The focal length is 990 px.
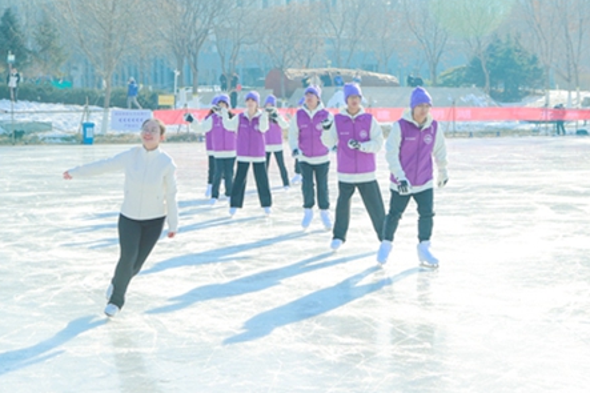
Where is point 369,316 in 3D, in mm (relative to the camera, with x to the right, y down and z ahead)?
(561, 903, 7480)

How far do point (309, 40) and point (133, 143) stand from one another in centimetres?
2975

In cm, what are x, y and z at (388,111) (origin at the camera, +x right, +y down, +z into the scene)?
(375, -343, 3984)

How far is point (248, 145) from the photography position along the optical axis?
13.8 metres

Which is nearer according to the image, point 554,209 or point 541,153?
point 554,209

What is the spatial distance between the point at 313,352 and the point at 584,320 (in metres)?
2.23

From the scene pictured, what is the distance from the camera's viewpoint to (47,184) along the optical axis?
750 inches

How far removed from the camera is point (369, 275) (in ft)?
30.5

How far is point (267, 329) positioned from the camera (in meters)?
7.06

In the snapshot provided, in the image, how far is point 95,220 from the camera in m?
13.4

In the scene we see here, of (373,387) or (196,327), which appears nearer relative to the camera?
(373,387)

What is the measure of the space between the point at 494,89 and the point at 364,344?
184 feet

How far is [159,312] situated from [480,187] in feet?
37.9

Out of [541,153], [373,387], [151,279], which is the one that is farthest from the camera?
[541,153]

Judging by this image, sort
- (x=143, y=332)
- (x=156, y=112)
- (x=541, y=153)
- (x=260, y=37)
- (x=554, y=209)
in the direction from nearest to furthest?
(x=143, y=332) → (x=554, y=209) → (x=541, y=153) → (x=156, y=112) → (x=260, y=37)

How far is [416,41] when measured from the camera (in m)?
75.8

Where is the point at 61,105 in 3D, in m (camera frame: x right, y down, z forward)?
(-11.38, -4.42, 47.83)

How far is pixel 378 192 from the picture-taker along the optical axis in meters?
10.5

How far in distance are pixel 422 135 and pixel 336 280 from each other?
1.65m

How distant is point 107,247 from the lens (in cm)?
1100

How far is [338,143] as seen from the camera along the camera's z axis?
1025cm

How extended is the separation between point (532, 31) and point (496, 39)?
5990mm

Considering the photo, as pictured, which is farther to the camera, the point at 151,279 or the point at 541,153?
the point at 541,153
